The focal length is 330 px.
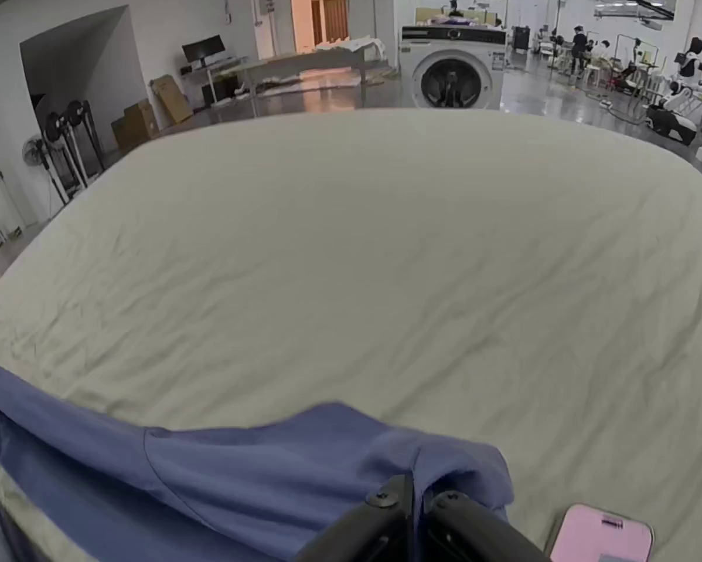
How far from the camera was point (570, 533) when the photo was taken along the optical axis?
0.141 metres

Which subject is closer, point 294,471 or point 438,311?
point 294,471

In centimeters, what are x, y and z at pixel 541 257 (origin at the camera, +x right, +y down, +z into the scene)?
(21.9, -3.4, 34.4)

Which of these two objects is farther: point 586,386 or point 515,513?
point 586,386

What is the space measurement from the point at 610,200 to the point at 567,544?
0.519 meters

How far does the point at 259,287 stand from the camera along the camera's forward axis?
376 mm

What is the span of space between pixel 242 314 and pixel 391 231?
203mm

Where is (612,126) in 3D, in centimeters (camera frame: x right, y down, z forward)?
(281.9, -194.9, 277.1)

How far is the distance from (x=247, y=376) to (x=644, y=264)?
483mm

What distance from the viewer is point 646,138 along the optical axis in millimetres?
2562

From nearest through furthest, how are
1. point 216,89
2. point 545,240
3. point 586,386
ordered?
1. point 586,386
2. point 545,240
3. point 216,89

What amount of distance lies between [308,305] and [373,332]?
7.8 cm

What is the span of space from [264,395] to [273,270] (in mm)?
164

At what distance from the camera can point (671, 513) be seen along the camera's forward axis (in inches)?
4.78

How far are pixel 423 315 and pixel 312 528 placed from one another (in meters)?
0.215

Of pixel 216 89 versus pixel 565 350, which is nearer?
pixel 565 350

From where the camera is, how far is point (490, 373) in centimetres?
25.1

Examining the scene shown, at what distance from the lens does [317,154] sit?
2.138ft

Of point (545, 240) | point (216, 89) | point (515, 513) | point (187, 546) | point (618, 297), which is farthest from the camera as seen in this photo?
point (216, 89)

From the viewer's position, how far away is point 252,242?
44.5 centimetres

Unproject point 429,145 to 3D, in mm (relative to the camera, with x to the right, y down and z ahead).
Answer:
(144, -274, 625)

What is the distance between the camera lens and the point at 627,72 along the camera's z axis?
4.686m

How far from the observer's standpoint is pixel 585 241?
14.05 inches
